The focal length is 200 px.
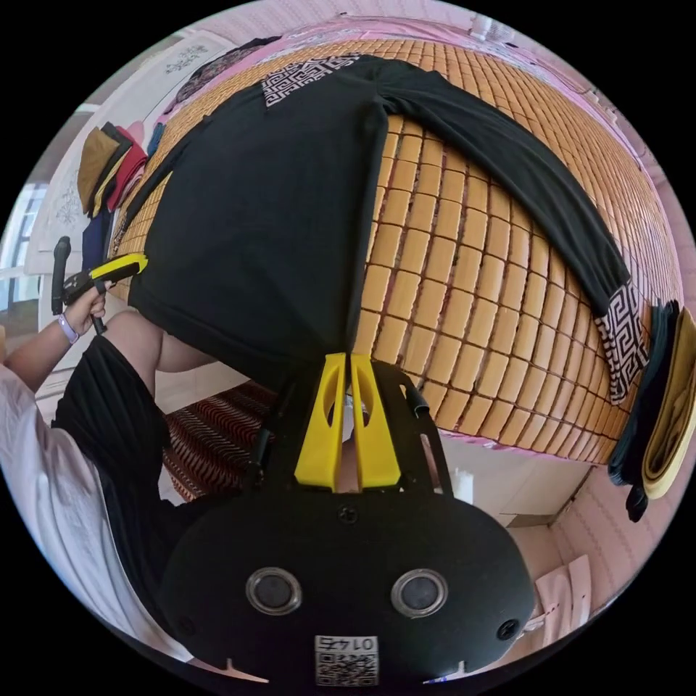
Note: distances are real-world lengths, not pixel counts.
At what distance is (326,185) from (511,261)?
0.184 meters

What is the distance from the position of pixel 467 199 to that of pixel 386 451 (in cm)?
21.1

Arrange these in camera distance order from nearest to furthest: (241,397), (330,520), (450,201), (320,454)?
(330,520), (320,454), (450,201), (241,397)

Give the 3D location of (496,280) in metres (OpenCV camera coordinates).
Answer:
(0.128, -0.063, 0.139)

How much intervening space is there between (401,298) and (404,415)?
113 millimetres

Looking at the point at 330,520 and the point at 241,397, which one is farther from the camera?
the point at 241,397

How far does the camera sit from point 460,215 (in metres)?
0.138

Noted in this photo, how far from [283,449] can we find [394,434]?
0.134 ft

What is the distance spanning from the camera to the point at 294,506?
0.149 feet

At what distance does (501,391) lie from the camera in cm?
14.9

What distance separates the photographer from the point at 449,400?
0.163m

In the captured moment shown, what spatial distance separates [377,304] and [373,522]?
154 millimetres

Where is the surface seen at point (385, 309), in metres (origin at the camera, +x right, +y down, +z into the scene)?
(0.033, -0.038, 0.169)

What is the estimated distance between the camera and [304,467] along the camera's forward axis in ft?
0.199

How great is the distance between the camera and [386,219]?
156 millimetres

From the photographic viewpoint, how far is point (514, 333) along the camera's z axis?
0.141 meters

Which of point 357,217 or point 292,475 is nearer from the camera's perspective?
point 292,475

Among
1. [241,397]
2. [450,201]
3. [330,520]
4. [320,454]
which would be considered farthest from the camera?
[241,397]

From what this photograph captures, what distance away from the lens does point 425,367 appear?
16.7cm

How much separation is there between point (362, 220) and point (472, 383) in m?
0.170

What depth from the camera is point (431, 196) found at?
142 millimetres

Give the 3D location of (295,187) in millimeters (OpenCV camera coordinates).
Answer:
(-52, -171, 163)
